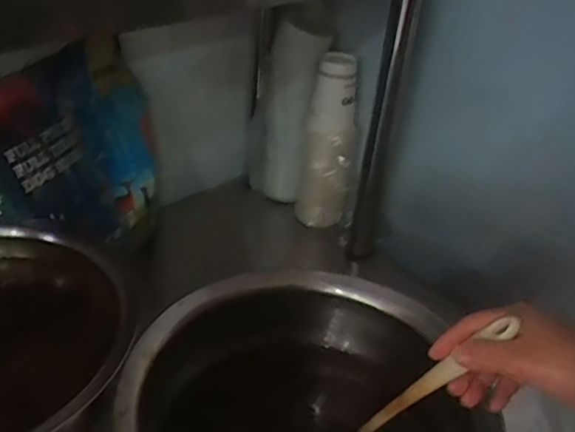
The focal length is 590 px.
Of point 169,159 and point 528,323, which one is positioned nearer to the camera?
point 528,323

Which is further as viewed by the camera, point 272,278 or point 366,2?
point 366,2

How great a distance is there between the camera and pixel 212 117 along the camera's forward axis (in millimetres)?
989

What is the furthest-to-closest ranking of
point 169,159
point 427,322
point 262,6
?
point 169,159
point 262,6
point 427,322

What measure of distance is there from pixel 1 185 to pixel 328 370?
15.96 inches

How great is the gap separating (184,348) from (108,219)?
0.731 ft

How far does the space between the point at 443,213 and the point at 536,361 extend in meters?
0.465

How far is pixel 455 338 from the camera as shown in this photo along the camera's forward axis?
45.9 centimetres

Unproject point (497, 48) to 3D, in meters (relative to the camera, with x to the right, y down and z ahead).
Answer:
(0.184, -0.147, 0.518)

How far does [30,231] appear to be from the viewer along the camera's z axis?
609mm

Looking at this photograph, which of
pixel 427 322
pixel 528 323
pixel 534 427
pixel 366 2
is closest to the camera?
pixel 528 323

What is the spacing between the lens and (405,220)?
91.6cm

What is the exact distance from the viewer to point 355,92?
837 millimetres

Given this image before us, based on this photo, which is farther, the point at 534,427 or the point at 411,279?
the point at 411,279

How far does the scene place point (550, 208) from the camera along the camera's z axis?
932 millimetres

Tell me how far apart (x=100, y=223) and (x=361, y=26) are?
1.358 ft

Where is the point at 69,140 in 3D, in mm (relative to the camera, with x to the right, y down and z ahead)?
(-256, -88, 696)

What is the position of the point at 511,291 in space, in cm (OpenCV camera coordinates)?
(38.2, 13.0, 101.1)

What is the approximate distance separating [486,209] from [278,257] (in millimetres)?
350

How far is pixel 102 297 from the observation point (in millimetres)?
650

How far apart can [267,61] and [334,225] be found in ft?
0.877

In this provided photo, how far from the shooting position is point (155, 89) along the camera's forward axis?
0.952m

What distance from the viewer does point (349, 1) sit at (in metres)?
0.757
